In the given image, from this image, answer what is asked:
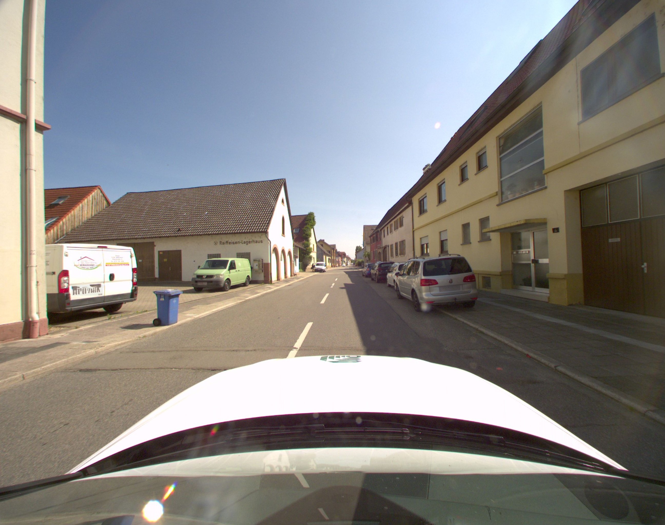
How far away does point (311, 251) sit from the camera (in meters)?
45.1

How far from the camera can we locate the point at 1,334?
15.6ft

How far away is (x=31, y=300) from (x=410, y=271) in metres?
9.39

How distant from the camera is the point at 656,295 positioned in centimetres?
534

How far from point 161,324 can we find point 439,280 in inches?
302

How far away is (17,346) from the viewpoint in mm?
4609

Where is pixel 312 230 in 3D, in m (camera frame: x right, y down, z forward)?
(-4.95, -6.09, 50.21)

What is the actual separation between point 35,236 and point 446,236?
52.3 ft

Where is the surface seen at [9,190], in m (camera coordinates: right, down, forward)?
(-6.55, -1.39, 4.98)

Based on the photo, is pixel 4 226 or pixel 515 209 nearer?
pixel 4 226

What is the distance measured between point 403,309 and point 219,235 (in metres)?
17.2

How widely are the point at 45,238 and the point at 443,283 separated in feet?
31.5

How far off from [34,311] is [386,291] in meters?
11.9

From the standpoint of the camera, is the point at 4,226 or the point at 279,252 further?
the point at 279,252

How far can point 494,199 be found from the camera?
1002 centimetres

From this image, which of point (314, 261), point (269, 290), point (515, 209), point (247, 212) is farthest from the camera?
point (314, 261)

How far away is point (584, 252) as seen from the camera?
6.85 m

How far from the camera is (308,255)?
4399 centimetres

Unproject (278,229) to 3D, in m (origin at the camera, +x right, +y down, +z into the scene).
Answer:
(-5.37, -2.90, 22.90)

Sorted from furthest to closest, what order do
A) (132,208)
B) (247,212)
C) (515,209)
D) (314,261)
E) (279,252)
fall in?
1. (314,261)
2. (132,208)
3. (279,252)
4. (247,212)
5. (515,209)

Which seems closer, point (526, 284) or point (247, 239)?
point (526, 284)

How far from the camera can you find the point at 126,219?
23.3 meters

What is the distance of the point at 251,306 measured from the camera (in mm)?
9218
